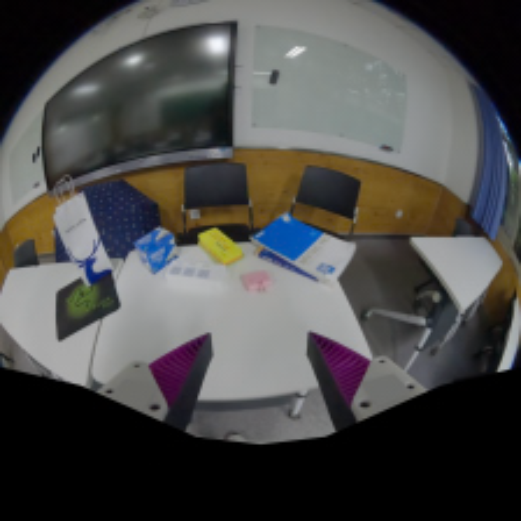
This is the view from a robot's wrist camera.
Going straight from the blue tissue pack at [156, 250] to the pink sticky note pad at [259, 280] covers 315 mm.
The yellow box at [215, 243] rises 38 mm from the table.
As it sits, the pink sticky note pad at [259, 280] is 22 mm tall.
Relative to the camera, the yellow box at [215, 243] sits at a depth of 643 mm.
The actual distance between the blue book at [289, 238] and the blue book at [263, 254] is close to 119 mm.
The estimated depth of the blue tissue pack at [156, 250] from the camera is 548 mm.
